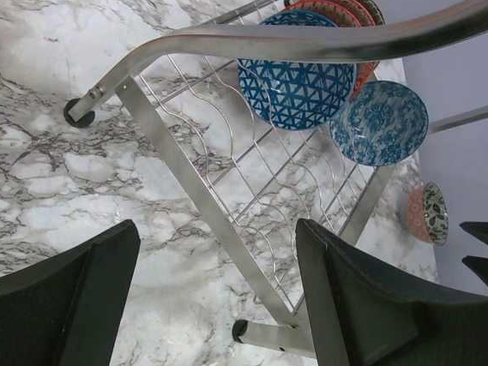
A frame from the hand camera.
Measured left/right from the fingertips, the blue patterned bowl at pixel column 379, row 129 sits 21.4 centimeters right.
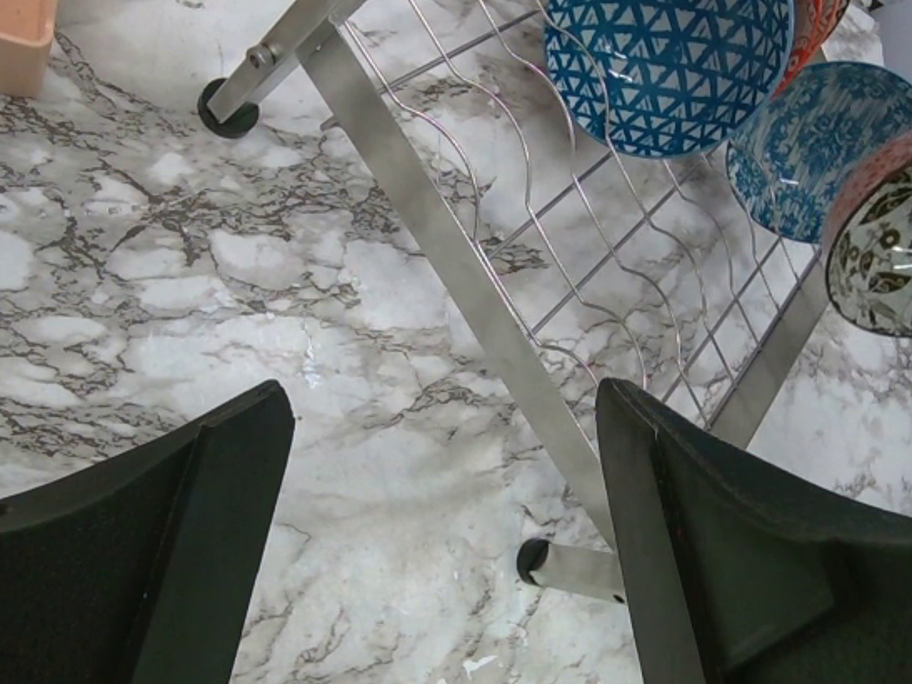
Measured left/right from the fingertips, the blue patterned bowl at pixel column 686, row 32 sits 10.8 centimeters right.
